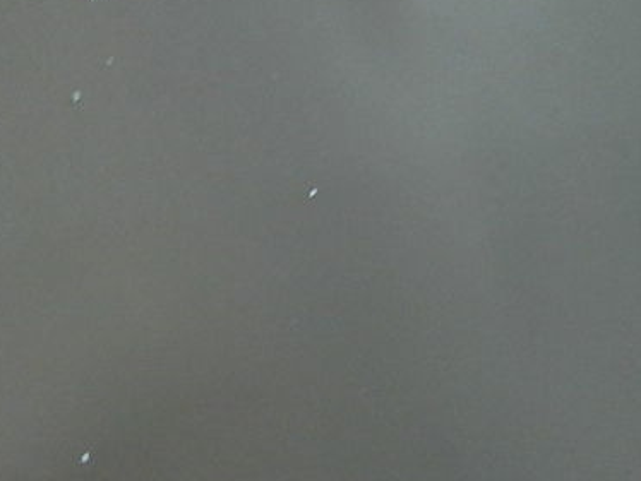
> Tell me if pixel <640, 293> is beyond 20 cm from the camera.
yes
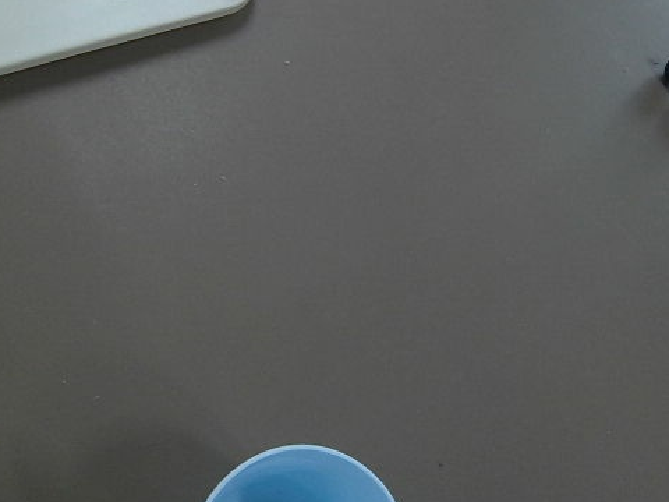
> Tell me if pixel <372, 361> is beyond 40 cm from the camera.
no
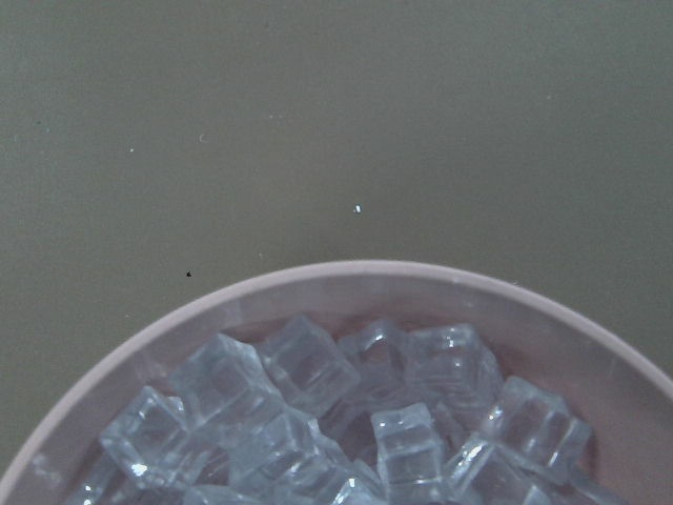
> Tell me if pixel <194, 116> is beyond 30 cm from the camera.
no
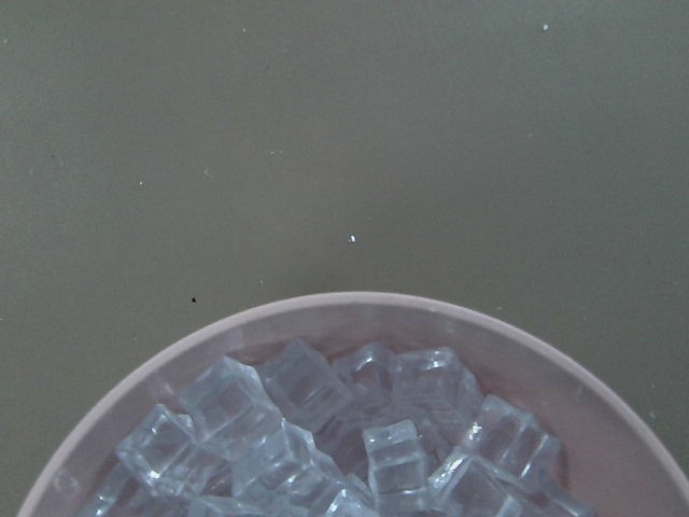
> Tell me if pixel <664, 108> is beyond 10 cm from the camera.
yes
